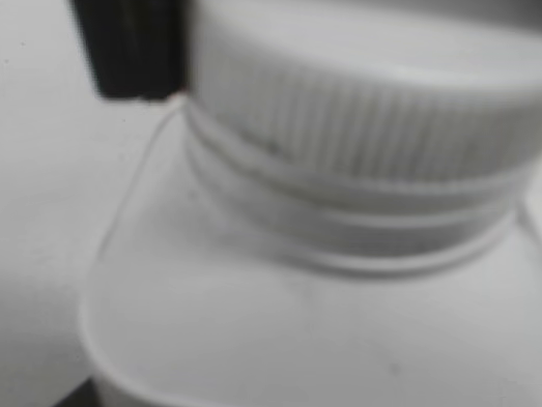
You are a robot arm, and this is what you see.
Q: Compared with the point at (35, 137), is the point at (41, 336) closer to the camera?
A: Yes.
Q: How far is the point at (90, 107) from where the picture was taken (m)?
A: 0.240 m.
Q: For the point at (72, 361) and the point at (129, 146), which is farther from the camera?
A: The point at (129, 146).
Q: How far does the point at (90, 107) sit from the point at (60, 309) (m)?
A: 0.111 m.
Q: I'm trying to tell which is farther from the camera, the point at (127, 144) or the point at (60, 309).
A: The point at (127, 144).
